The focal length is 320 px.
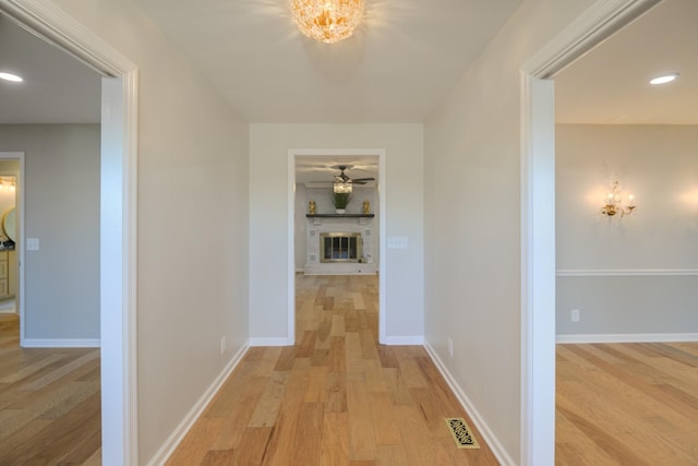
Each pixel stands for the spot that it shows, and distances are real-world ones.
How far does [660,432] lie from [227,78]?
3.74m

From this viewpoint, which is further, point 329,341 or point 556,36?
point 329,341

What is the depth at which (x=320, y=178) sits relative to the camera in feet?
26.2

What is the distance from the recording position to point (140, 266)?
1.55 metres

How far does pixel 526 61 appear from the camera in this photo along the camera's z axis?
4.90ft

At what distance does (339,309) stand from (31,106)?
4238 millimetres

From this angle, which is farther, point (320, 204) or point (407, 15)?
point (320, 204)

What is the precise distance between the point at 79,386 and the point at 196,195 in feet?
6.42

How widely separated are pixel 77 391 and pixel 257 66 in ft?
9.41

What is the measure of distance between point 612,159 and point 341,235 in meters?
6.44

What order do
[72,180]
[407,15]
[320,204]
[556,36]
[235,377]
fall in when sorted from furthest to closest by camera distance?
[320,204] → [72,180] → [235,377] → [407,15] → [556,36]

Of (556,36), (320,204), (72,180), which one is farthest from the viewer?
(320,204)

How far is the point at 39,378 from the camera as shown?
9.01 ft

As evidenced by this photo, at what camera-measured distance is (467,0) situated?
1.53 meters

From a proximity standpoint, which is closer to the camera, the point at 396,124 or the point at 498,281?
the point at 498,281

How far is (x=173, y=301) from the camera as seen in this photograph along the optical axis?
1.88 metres

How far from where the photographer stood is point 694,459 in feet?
5.84

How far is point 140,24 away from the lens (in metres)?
1.58

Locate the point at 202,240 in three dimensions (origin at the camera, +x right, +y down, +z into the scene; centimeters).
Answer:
(-104, 5, 227)

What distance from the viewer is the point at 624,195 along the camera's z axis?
3537 millimetres

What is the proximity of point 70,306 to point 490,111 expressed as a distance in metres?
4.41

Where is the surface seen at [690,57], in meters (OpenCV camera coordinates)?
(2.24, -1.15, 2.09)

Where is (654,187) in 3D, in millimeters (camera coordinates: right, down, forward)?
(3382, -506, 3527)
